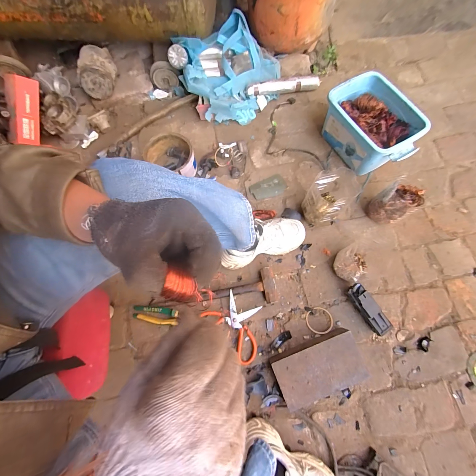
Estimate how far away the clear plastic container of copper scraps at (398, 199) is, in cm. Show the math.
Opposite edges: (373, 221), (423, 189)
Real size ≈ 17.2 cm
Apparent size = √((423 - 373)² + (221 - 189)²) = 59 px
Focal length ≈ 240 px
Depth = focal length × real size / apparent size = 240 × 17.2 / 59 = 70.0 cm
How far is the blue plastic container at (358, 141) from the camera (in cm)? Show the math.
Opposite edges: (335, 86), (407, 158)
Real size ≈ 31.6 cm
Apparent size = √((407 - 335)² + (158 - 86)²) = 102 px
Depth = focal length × real size / apparent size = 240 × 31.6 / 102 = 74.4 cm
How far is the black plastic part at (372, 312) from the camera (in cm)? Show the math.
Opposite edges: (350, 286), (385, 333)
Real size ≈ 15.9 cm
Apparent size = √((385 - 350)² + (333 - 286)²) = 59 px
Depth = focal length × real size / apparent size = 240 × 15.9 / 59 = 64.7 cm
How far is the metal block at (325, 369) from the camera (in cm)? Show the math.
Opposite edges: (278, 387), (358, 351)
Real size ≈ 22.0 cm
Apparent size = √((358 - 278)² + (387 - 351)²) = 88 px
Depth = focal length × real size / apparent size = 240 × 22.0 / 88 = 60.0 cm
